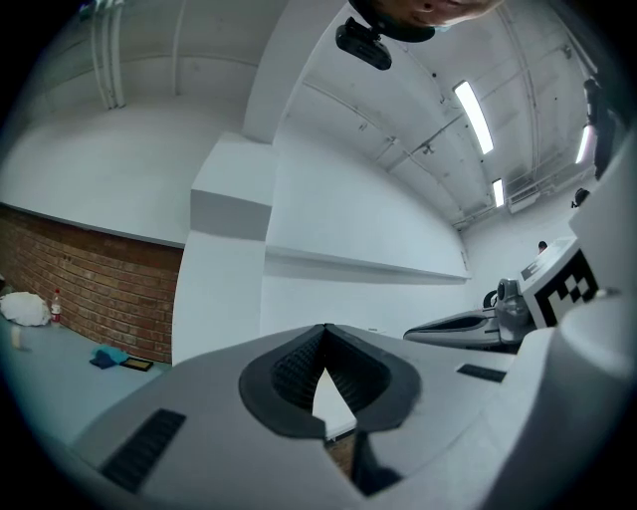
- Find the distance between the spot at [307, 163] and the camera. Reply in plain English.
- Looking through the camera, the spot at [307, 163] is about 1202 mm away.
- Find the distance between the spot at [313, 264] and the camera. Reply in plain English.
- Looking through the camera, the spot at [313, 264] is about 1096 mm away.
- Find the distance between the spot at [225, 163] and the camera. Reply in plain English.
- Looking through the camera, the spot at [225, 163] is about 647 mm away.
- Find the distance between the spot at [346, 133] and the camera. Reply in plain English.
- Looking through the camera, the spot at [346, 133] is about 1564 mm away.
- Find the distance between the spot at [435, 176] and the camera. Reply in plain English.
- Looking through the camera, the spot at [435, 176] is about 2020 mm away.
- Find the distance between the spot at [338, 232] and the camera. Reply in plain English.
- Looking through the camera, the spot at [338, 232] is about 1105 mm away.
